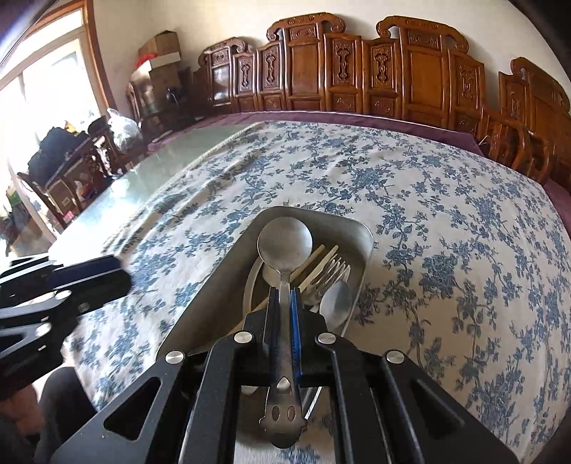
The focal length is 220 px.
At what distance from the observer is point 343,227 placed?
0.708ft

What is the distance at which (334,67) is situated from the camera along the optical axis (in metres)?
0.940

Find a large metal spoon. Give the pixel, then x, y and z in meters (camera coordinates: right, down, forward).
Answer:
[284,241], at (0.000, 0.000, 0.165)

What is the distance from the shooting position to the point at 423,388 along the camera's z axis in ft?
0.158

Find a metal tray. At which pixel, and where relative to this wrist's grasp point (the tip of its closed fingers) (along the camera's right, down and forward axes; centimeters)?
(360, 228), offset (7.2, -4.8, 7.2)

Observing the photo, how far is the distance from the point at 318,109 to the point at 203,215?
1.136 meters

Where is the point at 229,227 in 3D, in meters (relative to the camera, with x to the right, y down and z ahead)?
(-0.079, -0.020, 0.312)

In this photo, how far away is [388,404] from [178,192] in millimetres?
476

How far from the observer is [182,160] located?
56.0 centimetres

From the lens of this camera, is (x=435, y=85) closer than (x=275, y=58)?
Yes

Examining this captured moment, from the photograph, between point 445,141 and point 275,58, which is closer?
point 445,141

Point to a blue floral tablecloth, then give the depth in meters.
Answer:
[445,221], 0.254 meters

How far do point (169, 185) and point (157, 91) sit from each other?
1.584 metres

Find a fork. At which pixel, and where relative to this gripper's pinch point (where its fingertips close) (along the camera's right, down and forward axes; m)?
(329,273), offset (0.044, -0.005, 0.081)

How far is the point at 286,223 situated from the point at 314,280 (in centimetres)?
7.2

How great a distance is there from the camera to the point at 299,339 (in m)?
0.081

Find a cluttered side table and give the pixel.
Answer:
[64,160]

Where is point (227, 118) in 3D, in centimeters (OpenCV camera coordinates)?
(-39.1, -84.4, 131.6)

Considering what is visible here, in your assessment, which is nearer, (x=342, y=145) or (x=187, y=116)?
(x=342, y=145)

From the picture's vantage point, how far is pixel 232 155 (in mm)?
507

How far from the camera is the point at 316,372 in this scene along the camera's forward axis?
0.218ft

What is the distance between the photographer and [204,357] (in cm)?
7.4
